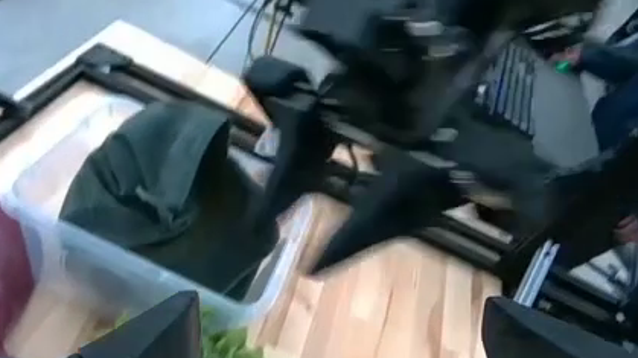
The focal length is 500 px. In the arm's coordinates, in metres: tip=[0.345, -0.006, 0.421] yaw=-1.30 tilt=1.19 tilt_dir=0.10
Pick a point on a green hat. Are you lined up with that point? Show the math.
Green hat: pixel (156, 180)
Where the gripper would land, going straight down: below the picture
Error right in the picture ≈ -0.066 m
Error up in the picture ≈ 0.312 m
Picture right, in the arm's axes = (cos(yaw), sin(yaw)) = (cos(-1.30), sin(-1.30)) = (0.267, -0.964)
Picture up, in the arm's axes = (-sin(yaw), cos(yaw)) = (0.964, 0.267)
Move = error right × picture right + error up × picture up = -0.066 × (0.267, -0.964) + 0.312 × (0.964, 0.267) = (0.283, 0.147) m
Goal = tip + move = (0.345, -0.006) + (0.283, 0.147) = (0.628, 0.141) m
Length of the move = √(0.283² + 0.147²) = 0.319 m
Lined up (within 0.02 m)? 0.319 ≥ 0.02, so no
